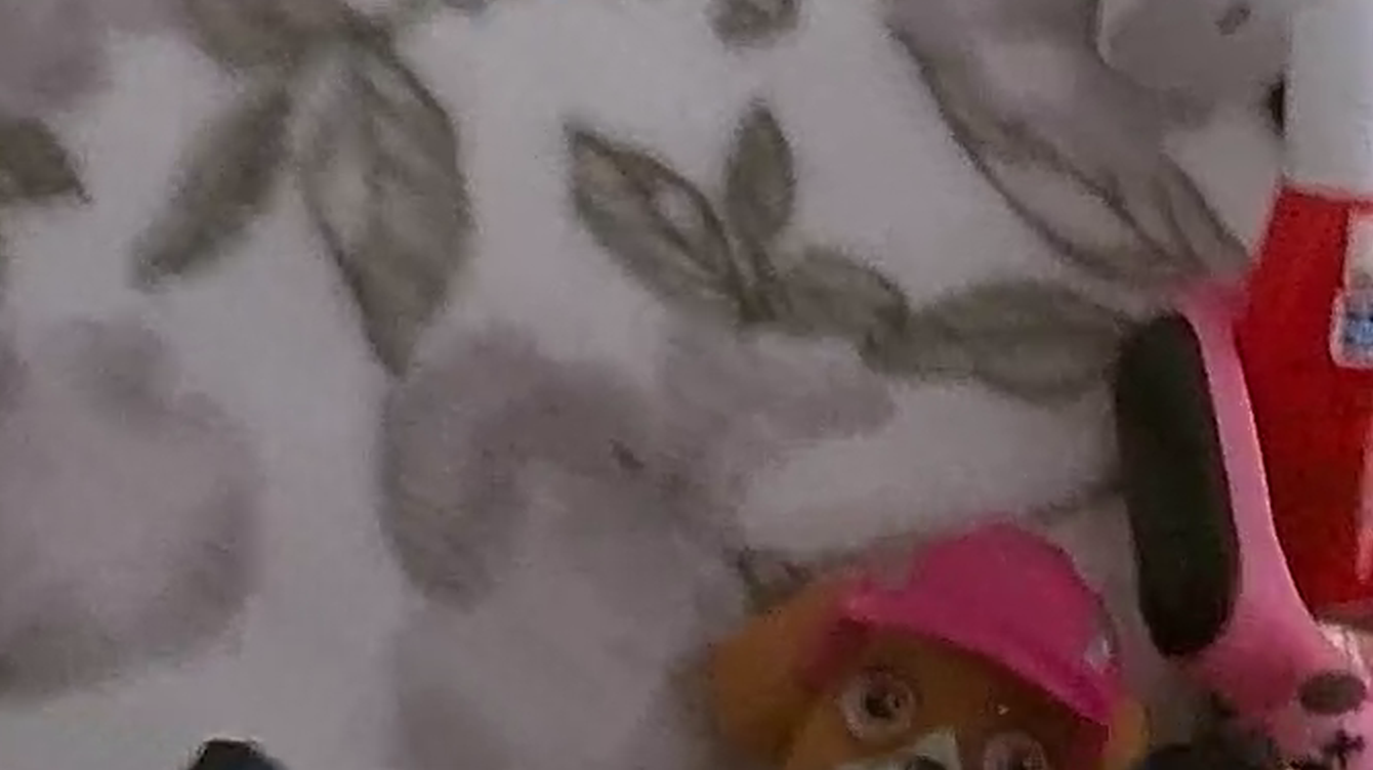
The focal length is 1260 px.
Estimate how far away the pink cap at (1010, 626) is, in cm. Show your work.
Actual span: about 2.5 cm
Edges: (895, 575), (1120, 675)
Span in pixels = sqrt((1120 - 895)^2 + (675 - 575)^2) = 246 px
Distance = focal length * actual span / span in pixels = 1260 * 2.5 / 246 = 12.8 cm
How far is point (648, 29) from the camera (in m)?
0.16
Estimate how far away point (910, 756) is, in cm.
11.8
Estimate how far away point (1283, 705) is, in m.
0.12
